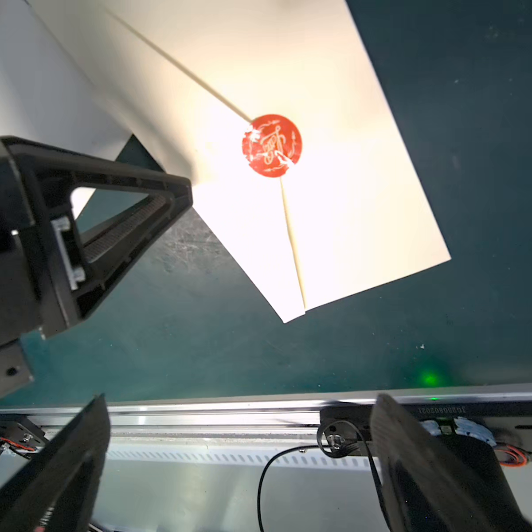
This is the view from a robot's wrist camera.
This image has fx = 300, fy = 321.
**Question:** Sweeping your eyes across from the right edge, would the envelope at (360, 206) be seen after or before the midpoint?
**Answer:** before

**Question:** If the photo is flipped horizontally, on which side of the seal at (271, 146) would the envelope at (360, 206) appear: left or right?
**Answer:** left

